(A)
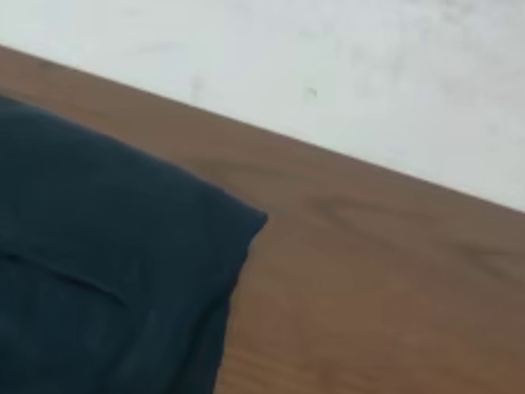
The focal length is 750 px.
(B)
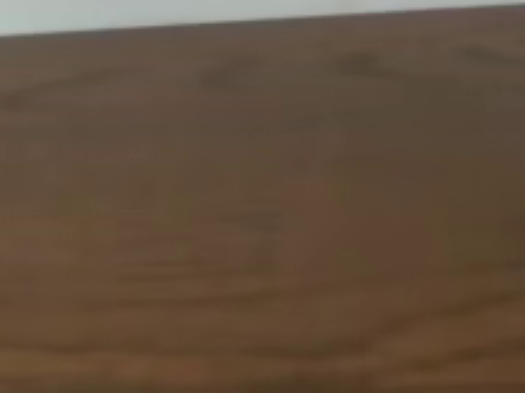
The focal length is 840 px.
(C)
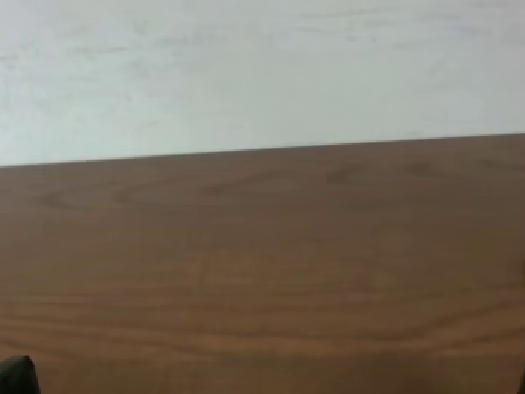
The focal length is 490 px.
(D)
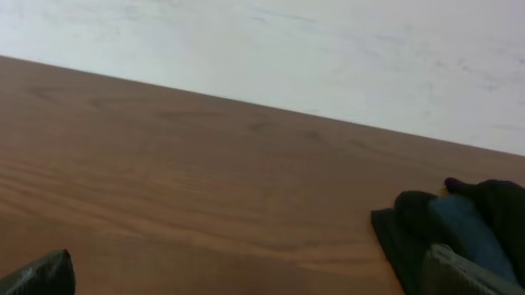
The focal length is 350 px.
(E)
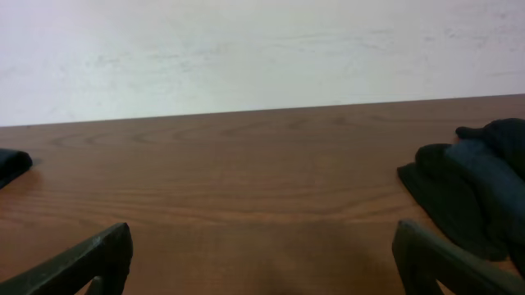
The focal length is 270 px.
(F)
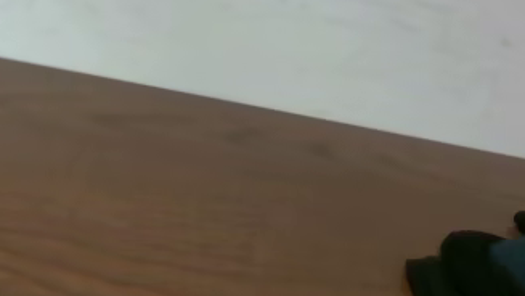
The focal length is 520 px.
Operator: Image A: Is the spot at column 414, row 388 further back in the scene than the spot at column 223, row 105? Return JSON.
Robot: {"result": false}
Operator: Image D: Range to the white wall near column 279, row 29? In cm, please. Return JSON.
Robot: {"result_cm": 55}
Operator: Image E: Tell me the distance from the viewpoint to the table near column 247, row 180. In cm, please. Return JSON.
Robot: {"result_cm": 39}
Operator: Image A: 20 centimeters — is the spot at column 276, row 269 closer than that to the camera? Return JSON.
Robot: {"result": false}
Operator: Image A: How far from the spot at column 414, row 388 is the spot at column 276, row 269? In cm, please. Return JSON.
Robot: {"result_cm": 10}
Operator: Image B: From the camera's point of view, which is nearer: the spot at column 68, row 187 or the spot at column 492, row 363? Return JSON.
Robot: {"result": "spot at column 492, row 363"}
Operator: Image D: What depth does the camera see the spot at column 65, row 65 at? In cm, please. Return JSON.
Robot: {"result_cm": 58}
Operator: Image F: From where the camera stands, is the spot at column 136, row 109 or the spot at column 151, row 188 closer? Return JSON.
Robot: {"result": "spot at column 151, row 188"}
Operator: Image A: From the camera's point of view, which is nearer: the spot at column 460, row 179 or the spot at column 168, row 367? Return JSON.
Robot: {"result": "spot at column 168, row 367"}
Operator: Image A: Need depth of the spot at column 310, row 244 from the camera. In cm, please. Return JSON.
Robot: {"result_cm": 47}
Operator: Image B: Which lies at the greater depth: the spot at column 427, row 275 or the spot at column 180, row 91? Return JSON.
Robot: {"result": "spot at column 180, row 91"}
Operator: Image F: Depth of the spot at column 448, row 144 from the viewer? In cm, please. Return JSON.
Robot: {"result_cm": 63}
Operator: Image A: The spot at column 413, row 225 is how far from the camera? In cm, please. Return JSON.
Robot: {"result_cm": 54}
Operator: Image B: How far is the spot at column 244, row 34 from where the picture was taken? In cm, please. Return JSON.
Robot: {"result_cm": 57}
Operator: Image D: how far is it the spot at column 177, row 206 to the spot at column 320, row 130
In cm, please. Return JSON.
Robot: {"result_cm": 30}
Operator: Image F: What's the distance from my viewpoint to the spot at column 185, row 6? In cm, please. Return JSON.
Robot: {"result_cm": 56}
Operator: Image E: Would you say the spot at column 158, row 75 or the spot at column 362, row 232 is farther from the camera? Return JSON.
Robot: {"result": "spot at column 158, row 75"}
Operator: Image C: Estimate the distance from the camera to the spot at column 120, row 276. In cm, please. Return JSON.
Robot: {"result_cm": 41}
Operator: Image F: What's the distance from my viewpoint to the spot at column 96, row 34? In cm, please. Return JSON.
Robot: {"result_cm": 57}
